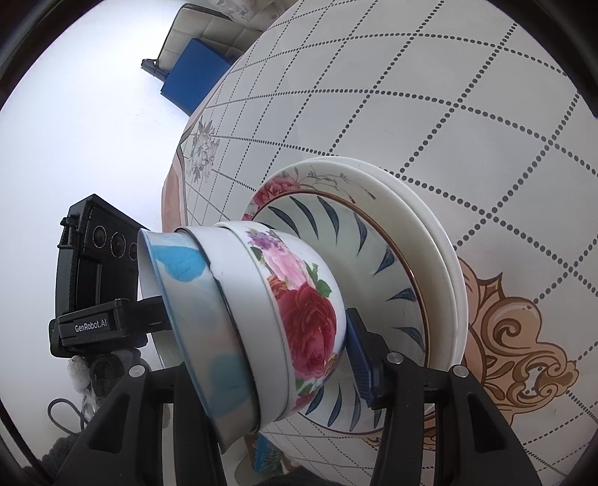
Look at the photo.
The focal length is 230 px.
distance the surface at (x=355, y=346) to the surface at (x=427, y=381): 0.036 m
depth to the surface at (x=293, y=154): 0.199 m
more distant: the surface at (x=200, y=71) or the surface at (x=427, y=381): The surface at (x=200, y=71)
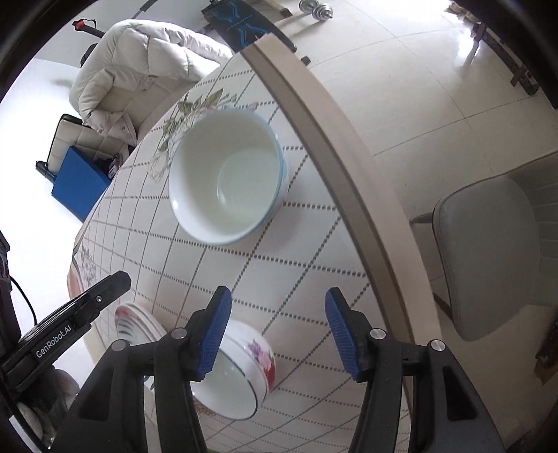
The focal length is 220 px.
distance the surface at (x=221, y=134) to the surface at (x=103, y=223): 0.402 m
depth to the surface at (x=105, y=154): 0.809 m
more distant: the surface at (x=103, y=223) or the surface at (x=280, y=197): The surface at (x=103, y=223)
